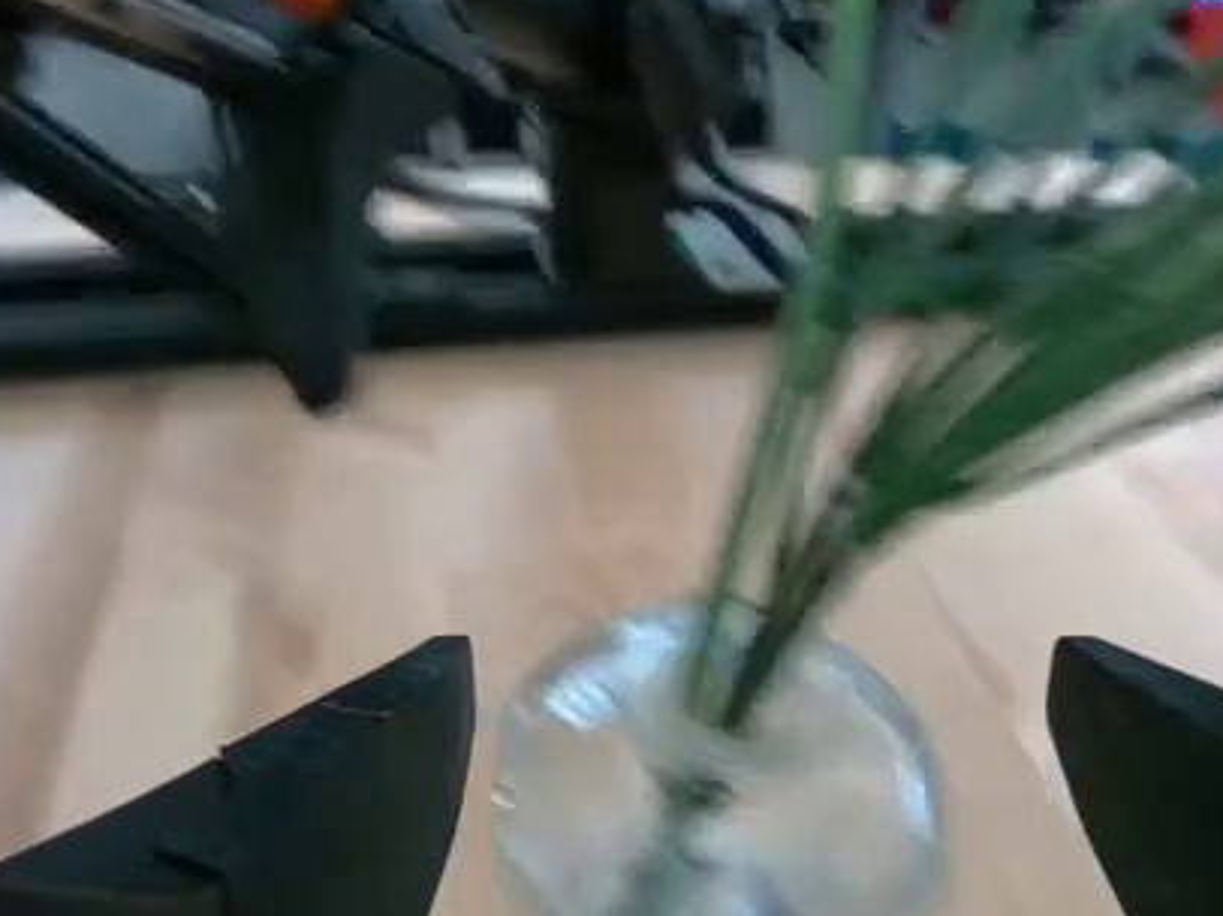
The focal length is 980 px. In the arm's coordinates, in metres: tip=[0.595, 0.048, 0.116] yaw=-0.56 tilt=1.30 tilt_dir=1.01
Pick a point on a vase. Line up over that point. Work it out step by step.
Vase: pixel (721, 806)
Where the gripper would land: below the image
Gap right in the image ≈ -0.001 m
Gap up in the image ≈ 0.010 m
Image right, in the arm's axes = (cos(yaw), sin(yaw)) = (cos(-0.56), sin(-0.56)) = (0.847, -0.531)
Image up, in the arm's axes = (-sin(yaw), cos(yaw)) = (0.531, 0.847)
Move = gap right × image right + gap up × image up = -0.001 × (0.847, -0.531) + 0.010 × (0.531, 0.847) = (0.004, 0.009) m
Target = tip + move = (0.595, 0.048) + (0.004, 0.009) = (0.599, 0.057) m
Distance to move = √(0.004² + 0.009²) = 0.010 m
Lined up before moving (within 0.02 m)? 0.010 < 0.02, so yes
